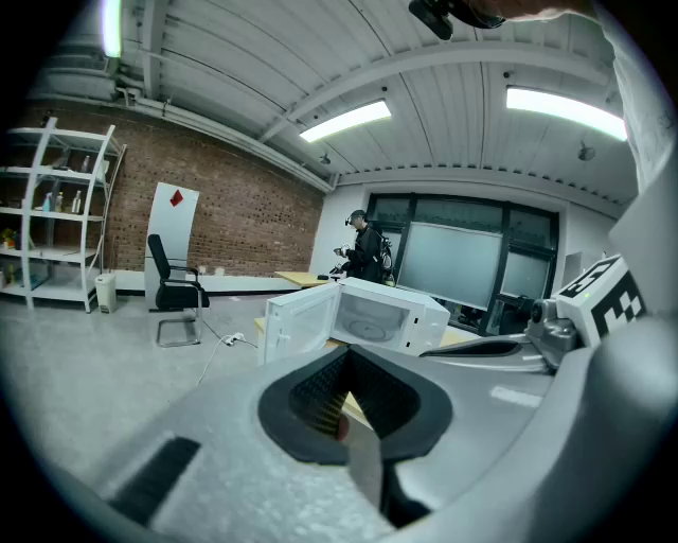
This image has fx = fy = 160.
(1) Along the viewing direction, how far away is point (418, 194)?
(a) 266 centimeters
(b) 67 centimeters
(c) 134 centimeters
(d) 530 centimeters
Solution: (a) 266 centimeters
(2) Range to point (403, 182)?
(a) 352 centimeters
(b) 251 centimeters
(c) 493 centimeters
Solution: (b) 251 centimeters
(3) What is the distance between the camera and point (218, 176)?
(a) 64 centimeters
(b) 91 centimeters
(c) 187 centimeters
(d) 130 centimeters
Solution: (c) 187 centimeters
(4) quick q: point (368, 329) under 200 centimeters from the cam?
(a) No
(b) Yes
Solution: (b) Yes
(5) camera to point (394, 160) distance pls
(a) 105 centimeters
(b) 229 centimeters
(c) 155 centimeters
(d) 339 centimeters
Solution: (b) 229 centimeters
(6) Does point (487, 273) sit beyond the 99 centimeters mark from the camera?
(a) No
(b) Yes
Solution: (b) Yes
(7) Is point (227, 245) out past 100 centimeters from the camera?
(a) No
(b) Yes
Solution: (b) Yes
